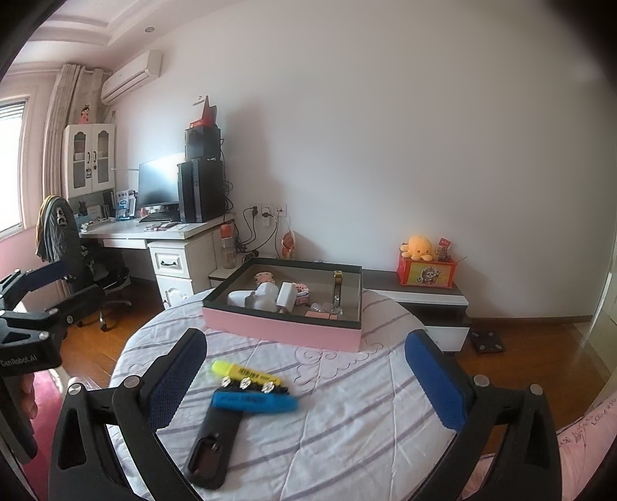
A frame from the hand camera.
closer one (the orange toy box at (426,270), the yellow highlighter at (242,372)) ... The yellow highlighter.
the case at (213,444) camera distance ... 189 mm.
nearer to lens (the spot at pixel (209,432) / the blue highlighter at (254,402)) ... The spot at pixel (209,432).
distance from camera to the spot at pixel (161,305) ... 1734 mm.
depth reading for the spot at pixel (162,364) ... 71 mm.
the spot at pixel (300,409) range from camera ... 259 mm.
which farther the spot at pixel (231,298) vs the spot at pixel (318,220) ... The spot at pixel (318,220).
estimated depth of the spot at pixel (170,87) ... 1332 mm.
